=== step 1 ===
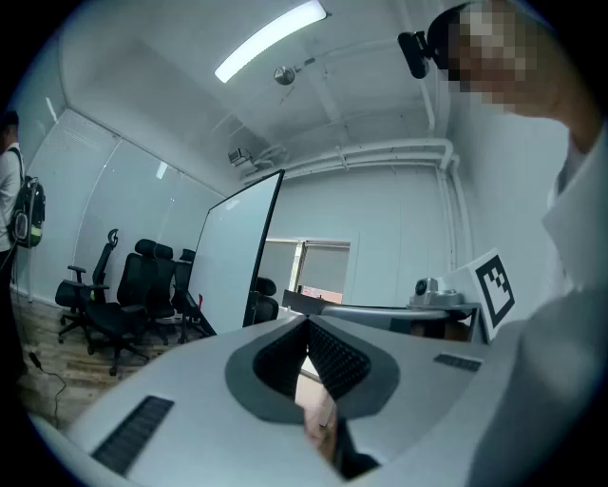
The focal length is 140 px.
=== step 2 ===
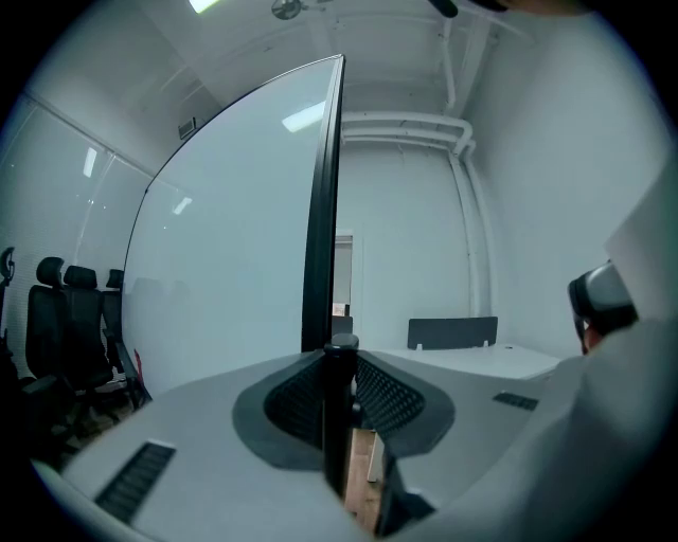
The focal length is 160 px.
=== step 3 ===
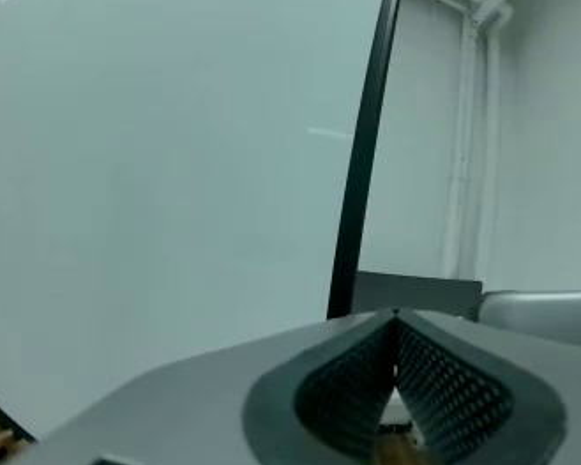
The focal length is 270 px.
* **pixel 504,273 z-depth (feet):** 4
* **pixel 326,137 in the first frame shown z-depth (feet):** 7
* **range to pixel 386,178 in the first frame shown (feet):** 6
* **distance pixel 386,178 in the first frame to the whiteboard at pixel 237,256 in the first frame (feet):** 7
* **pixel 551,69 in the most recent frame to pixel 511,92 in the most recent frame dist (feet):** 1
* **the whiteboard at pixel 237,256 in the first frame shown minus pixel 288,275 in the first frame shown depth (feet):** -5
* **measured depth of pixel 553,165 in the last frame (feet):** 3
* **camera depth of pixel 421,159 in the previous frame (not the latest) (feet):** 5
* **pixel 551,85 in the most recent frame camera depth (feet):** 3
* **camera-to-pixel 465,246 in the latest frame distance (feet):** 4
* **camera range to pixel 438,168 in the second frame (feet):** 5
